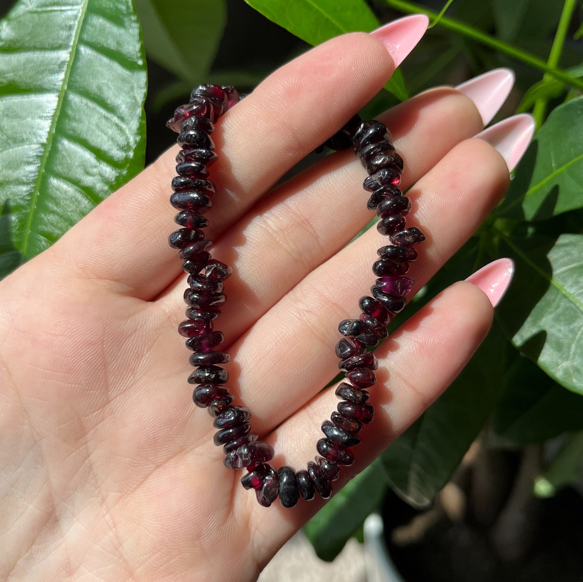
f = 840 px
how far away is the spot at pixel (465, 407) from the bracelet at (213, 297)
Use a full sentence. The Euclidean distance from the bracelet at (213, 297) to the spot at pixel (465, 407) measures 2.4 inches.
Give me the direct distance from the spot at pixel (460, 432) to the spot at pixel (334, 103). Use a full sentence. distance from the spot at pixel (460, 432) to the spot at pixel (334, 103) is roughly 2.9 inches
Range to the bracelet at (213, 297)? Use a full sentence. Seen from the camera, the bracelet at (213, 297) lies at a depth of 6.5 inches.
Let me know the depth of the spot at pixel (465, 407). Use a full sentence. In this image, the depth of the spot at pixel (465, 407) is roughly 7.1 inches.
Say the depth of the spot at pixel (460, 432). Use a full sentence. Measured from the camera, the spot at pixel (460, 432) is 7.1 inches away.
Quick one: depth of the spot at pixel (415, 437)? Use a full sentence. The spot at pixel (415, 437) lies at roughly 7.3 inches from the camera.
